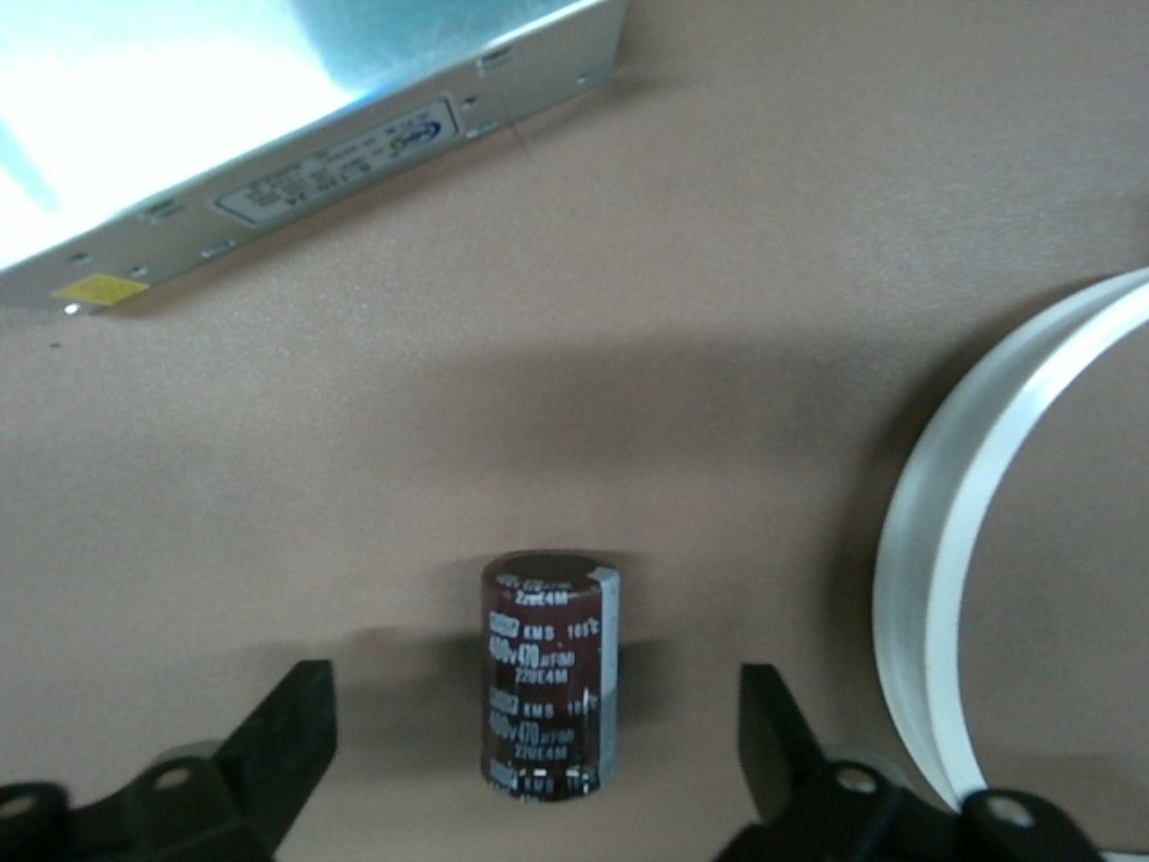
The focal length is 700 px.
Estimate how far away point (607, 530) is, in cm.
16.6
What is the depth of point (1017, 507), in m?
0.171
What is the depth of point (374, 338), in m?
0.158
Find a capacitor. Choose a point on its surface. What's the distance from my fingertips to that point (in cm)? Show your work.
Where the fingertips would meet: at (536, 701), depth ≈ 16.4 cm
Capacitor: at (548, 600), depth ≈ 14.0 cm
Forward = object depth - fingertip depth = 14.0 - 16.4 = -2.4 cm
Right of the fingertips ≈ 0.4 cm
Down from the fingertips ≈ -3.0 cm
Total distance = √(forward² + right² + down²) = √((-2.4)² + 0.4² + (-3.0)²) = 3.9 cm
